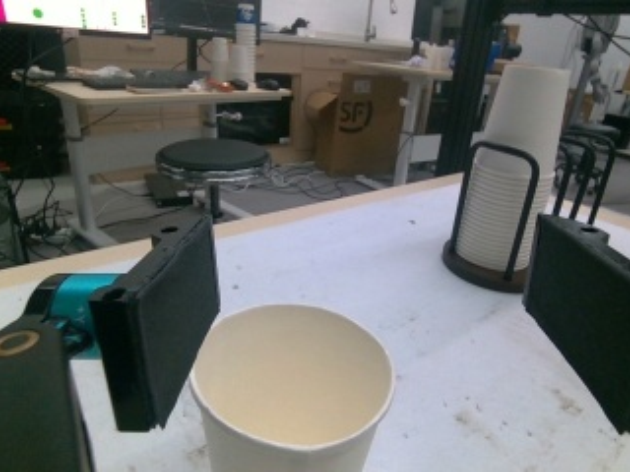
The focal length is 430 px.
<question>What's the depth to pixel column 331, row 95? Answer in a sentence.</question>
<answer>By my estimate, pixel column 331, row 95 is 2.7 m from the camera.</answer>
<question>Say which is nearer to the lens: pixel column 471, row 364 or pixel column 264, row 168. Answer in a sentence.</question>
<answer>From the camera's viewpoint, the closer of pixel column 471, row 364 and pixel column 264, row 168 is pixel column 471, row 364.</answer>
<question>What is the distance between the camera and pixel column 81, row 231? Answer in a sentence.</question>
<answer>By my estimate, pixel column 81, row 231 is 1.7 m from the camera.</answer>
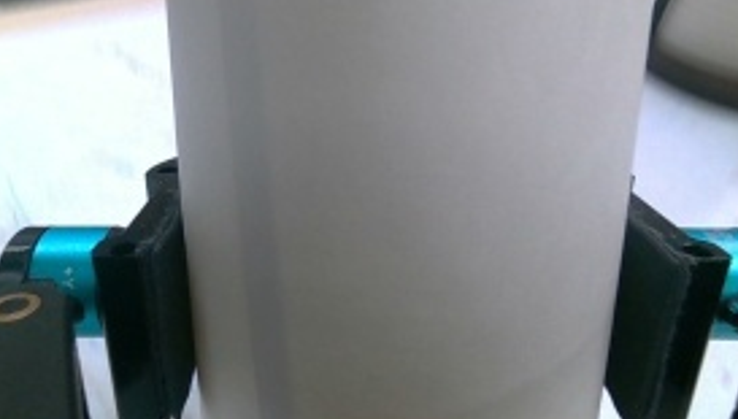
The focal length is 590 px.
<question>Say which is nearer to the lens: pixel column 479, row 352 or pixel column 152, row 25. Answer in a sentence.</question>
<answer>From the camera's viewpoint, the closer of pixel column 479, row 352 and pixel column 152, row 25 is pixel column 479, row 352.</answer>
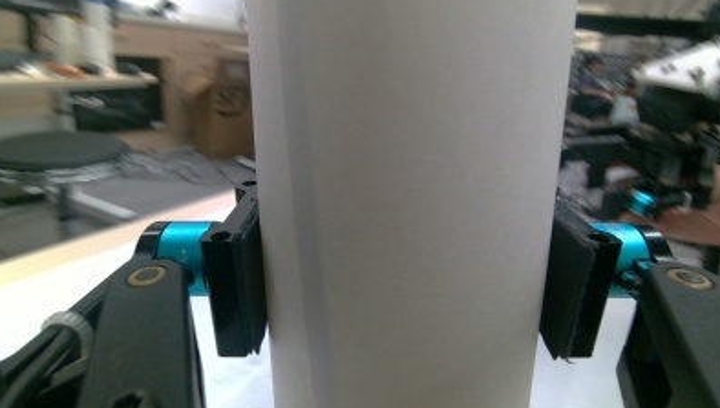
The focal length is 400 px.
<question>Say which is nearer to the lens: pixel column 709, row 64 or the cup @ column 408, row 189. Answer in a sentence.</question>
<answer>From the camera's viewpoint, the closer of pixel column 709, row 64 and the cup @ column 408, row 189 is the cup @ column 408, row 189.</answer>
